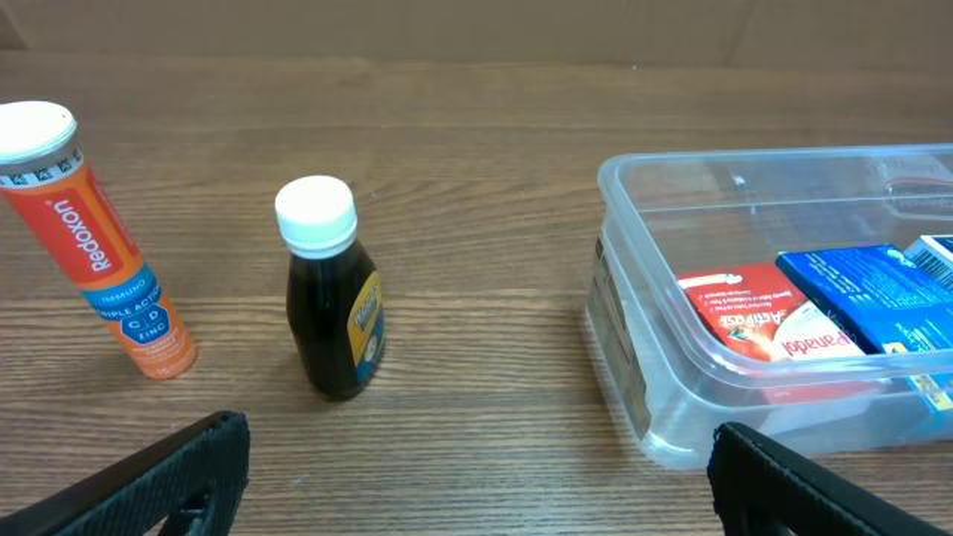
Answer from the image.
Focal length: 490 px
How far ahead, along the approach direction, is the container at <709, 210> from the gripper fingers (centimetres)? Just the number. 19.3
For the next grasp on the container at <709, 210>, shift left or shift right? right
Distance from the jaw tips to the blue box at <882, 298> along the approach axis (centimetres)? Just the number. 16.3
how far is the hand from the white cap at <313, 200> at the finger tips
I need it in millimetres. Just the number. 124
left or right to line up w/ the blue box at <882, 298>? right
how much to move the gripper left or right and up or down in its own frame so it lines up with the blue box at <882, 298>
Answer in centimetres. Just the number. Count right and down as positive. [22.7, 6.0]
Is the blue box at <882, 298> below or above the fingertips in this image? above
